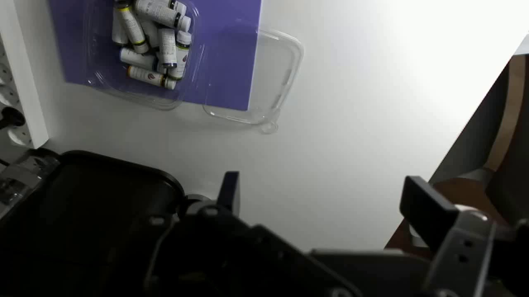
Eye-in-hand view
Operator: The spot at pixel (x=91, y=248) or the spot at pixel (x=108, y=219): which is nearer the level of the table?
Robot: The spot at pixel (x=108, y=219).
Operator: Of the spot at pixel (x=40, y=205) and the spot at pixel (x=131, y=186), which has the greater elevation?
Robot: The spot at pixel (x=40, y=205).
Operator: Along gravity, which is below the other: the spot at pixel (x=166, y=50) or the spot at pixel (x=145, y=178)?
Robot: The spot at pixel (x=145, y=178).
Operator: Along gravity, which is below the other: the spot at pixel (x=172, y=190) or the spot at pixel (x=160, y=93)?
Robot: The spot at pixel (x=160, y=93).
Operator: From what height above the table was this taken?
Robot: Approx. 20.0 inches.
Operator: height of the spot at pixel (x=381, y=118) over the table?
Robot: Approx. 0.0 inches.
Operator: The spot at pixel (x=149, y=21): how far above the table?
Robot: Approx. 1.1 inches.
